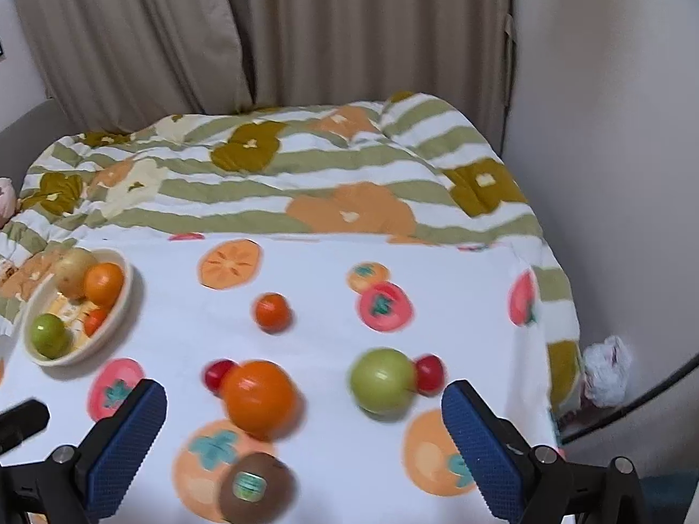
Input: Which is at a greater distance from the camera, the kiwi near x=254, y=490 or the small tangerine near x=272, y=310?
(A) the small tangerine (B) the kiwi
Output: (A)
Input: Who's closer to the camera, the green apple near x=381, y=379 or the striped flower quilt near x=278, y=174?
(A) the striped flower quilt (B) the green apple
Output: (B)
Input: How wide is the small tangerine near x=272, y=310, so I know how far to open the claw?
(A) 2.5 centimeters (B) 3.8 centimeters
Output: (B)
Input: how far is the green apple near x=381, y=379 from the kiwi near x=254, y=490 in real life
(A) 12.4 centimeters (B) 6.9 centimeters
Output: (A)
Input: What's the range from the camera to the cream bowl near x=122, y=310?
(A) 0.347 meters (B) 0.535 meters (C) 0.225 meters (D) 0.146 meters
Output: (A)
